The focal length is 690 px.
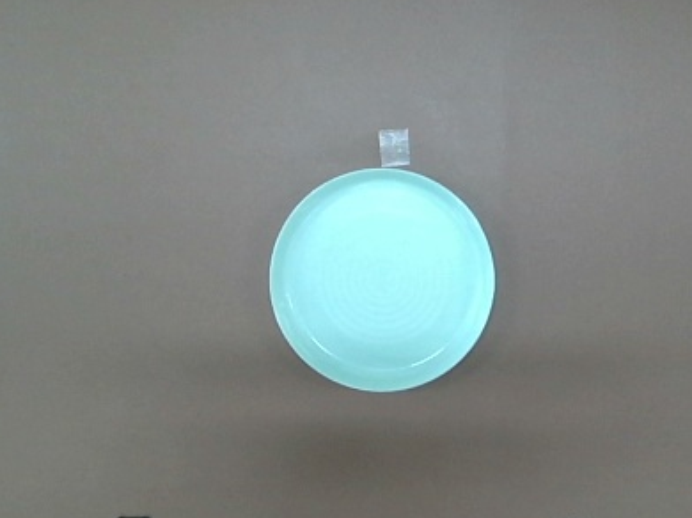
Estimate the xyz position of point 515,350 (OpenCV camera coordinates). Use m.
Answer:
(0.146, 0.078, 0.579)

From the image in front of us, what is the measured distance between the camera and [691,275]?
22.11 inches

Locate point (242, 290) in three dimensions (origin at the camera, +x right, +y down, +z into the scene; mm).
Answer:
(-88, 27, 597)

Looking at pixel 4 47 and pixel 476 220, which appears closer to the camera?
pixel 476 220

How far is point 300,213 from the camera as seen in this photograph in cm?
57.9

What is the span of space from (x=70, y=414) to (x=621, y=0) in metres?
0.588

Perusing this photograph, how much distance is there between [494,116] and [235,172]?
223 mm

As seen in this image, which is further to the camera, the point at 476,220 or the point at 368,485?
the point at 368,485

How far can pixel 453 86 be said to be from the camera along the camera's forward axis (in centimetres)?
57.0

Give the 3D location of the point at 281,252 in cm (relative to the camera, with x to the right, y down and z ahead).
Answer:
(-5.3, -0.5, 58.1)

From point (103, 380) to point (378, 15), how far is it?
39.1 cm

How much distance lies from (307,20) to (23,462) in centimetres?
45.6

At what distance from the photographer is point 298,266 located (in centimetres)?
58.6

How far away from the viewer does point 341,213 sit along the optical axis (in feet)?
1.912

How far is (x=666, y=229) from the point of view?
56.1cm

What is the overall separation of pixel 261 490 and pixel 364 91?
356 millimetres

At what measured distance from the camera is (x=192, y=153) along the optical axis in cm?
59.4

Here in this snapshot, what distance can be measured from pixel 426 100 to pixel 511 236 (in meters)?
0.135

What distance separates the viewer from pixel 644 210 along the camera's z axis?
22.13 inches

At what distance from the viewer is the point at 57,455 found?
62.1cm
